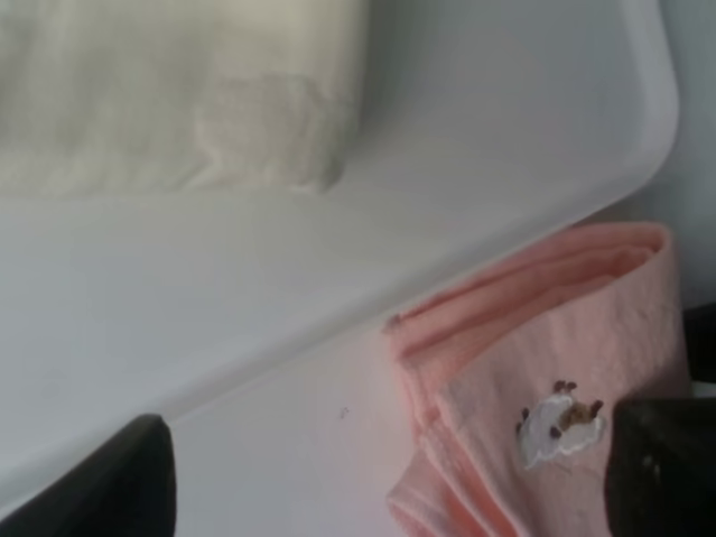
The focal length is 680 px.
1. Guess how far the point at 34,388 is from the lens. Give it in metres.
0.221 metres
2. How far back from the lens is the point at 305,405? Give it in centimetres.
25.5 centimetres
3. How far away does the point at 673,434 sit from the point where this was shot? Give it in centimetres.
9.1 centimetres
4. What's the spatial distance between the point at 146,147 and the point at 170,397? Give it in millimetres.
100 millimetres
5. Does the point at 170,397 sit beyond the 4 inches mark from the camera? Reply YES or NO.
YES
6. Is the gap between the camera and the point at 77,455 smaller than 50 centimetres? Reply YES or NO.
YES
